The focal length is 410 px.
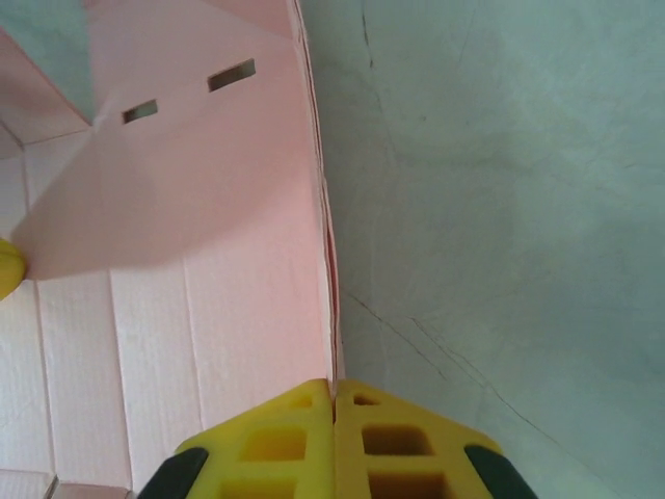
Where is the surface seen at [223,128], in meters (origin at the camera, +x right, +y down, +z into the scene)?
(-0.037, -0.044, 0.147)

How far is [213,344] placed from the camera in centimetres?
15.0

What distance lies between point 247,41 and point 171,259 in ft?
0.275

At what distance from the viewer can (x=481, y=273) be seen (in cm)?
12.3

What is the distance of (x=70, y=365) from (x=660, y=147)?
22.3cm

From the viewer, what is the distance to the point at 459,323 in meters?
0.125

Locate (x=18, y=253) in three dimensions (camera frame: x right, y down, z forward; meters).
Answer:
(-0.135, 0.001, 0.177)

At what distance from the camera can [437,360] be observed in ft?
0.418

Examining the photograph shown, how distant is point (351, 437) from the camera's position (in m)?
0.067

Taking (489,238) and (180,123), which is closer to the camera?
(489,238)

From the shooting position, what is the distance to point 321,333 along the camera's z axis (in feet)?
0.447

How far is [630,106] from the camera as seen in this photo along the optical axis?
0.360 ft

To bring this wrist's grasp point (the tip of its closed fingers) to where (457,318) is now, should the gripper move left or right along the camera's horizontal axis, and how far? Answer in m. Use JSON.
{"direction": "right", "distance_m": 0.038}

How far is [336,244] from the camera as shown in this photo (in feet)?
0.447

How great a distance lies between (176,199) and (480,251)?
0.360ft

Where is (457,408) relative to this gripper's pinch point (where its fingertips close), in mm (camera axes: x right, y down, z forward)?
(39, 14, 33)

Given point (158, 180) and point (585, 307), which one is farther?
point (158, 180)

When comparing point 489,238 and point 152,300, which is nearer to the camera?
point 489,238

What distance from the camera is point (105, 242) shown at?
165 millimetres

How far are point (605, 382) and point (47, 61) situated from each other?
23.7 centimetres

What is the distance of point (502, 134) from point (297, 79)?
68 mm

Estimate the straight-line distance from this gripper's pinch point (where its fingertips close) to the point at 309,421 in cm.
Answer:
2.2

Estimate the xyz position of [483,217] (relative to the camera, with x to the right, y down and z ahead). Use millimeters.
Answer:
(47, -10, 122)

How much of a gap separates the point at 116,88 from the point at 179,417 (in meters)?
0.131

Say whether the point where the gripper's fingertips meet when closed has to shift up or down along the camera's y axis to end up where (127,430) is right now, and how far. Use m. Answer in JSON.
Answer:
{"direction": "down", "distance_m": 0.038}
